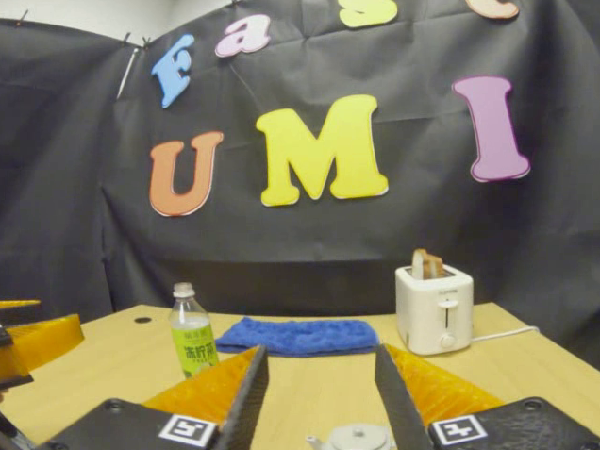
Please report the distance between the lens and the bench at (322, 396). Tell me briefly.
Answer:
Around 41.0 cm.
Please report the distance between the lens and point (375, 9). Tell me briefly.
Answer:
Around 78.2 cm.
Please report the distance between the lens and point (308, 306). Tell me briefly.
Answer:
Around 80.1 cm.
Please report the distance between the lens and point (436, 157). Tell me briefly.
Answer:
Around 68.8 cm.
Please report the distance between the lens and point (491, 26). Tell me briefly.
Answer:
Around 59.2 cm.
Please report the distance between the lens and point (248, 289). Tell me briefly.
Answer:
Around 83.9 cm.
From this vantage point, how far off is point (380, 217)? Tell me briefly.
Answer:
It's about 74.1 cm away.
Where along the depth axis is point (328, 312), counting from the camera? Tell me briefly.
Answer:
Depth: 79.1 cm.
